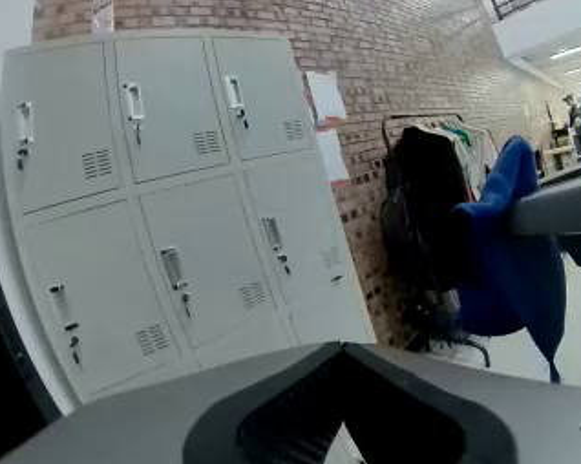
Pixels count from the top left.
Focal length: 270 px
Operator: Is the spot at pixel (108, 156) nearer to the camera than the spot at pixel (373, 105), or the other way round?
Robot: Looks like the spot at pixel (108, 156).
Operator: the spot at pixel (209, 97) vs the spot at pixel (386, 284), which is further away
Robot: I think the spot at pixel (386, 284).
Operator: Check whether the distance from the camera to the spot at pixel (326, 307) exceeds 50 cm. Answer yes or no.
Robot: Yes
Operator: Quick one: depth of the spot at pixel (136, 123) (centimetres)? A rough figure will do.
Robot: Maybe 67 cm.
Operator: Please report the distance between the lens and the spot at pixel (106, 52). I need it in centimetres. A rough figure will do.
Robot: It's roughly 62 cm from the lens.
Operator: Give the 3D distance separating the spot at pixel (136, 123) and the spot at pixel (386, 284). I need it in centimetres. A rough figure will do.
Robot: Close to 153 cm.
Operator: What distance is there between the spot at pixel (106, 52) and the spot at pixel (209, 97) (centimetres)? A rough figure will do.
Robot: Estimated: 32 cm.
